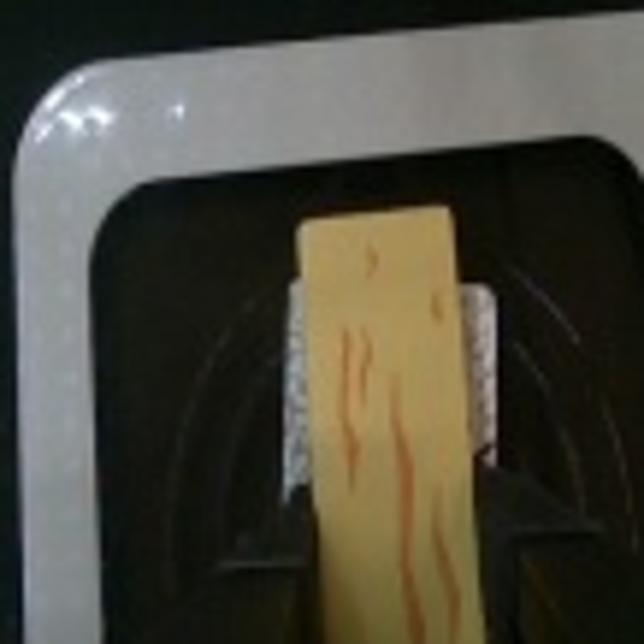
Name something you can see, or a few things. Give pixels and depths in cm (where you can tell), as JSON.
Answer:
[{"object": "egg sushi", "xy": [410, 505]}, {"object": "stove", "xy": [150, 209], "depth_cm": 19.4}]

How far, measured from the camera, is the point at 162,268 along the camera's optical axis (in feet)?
0.63

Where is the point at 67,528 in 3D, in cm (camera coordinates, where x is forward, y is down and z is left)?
(18.1, 3.0, 4.9)

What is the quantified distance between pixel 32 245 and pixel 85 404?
2.7cm

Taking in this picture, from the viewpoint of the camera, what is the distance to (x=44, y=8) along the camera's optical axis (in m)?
0.22

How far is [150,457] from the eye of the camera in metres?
0.19

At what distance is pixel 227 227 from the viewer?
19.4 centimetres

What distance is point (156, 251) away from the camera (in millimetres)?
193

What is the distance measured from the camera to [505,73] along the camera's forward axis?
192 mm

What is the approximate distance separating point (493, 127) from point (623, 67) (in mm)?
29

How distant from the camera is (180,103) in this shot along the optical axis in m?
0.19

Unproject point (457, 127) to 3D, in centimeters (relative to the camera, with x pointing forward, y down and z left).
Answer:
(19.2, -3.0, -2.8)

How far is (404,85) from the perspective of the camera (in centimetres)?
19.2
